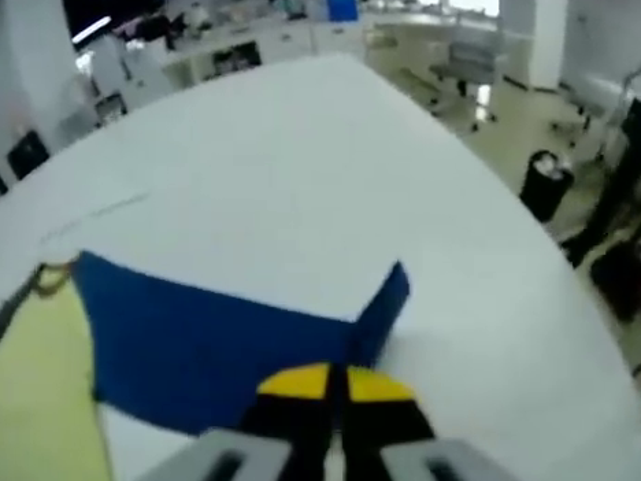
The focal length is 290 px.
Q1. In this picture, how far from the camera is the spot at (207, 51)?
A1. 181.2 centimetres

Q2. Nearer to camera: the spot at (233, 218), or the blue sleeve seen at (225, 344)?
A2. the blue sleeve seen at (225, 344)

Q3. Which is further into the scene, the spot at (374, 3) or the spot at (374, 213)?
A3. the spot at (374, 3)

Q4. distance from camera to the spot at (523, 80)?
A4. 243.2 centimetres

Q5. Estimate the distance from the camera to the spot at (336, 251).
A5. 26.2 centimetres

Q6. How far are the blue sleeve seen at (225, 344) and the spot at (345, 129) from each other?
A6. 34.6 centimetres

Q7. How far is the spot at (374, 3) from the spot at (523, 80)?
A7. 332.3 centimetres

